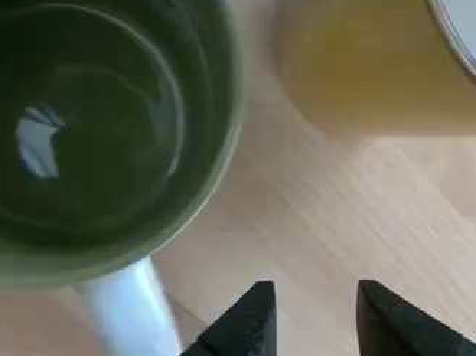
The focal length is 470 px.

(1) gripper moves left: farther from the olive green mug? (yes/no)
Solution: no
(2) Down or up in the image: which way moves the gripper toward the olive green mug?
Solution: up
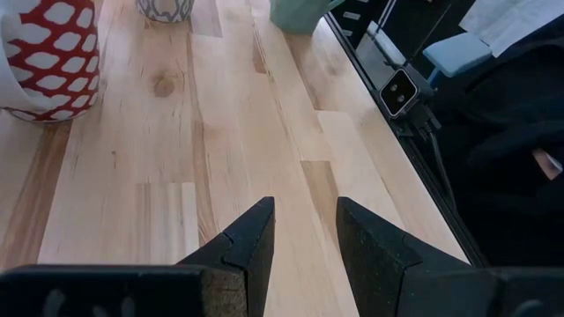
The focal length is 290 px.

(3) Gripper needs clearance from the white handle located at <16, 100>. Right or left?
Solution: right
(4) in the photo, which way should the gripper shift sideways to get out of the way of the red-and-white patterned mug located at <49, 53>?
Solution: right
